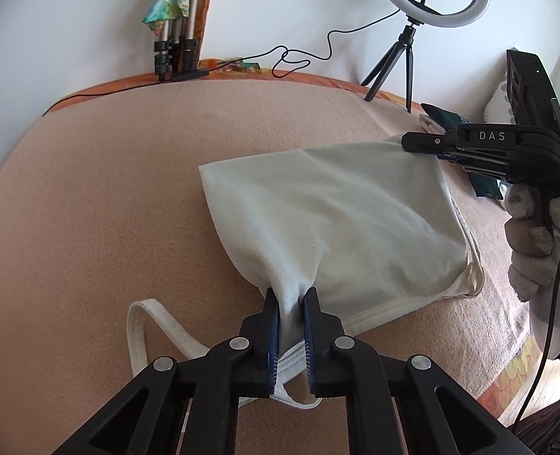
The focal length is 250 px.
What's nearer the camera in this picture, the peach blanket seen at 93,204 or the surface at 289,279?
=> surface at 289,279
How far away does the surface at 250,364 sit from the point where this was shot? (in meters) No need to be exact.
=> 0.07
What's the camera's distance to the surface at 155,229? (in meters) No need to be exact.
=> 0.17
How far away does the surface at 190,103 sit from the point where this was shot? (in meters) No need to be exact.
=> 0.29
